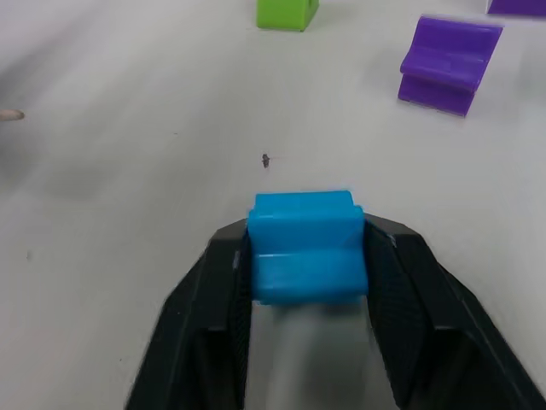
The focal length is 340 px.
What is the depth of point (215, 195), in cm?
12.7
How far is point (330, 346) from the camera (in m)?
0.091
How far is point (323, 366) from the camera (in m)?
0.088
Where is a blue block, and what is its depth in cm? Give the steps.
Position in the image: (307, 248)
Endpoints: (305, 192), (309, 302)
Apparent size = √((309 - 305)² + (302 - 192)²) = 110 px
True size ≈ 2.9 cm
Distance = focal length × true size / apparent size = 340 × 2.9 / 110 = 9.0 cm
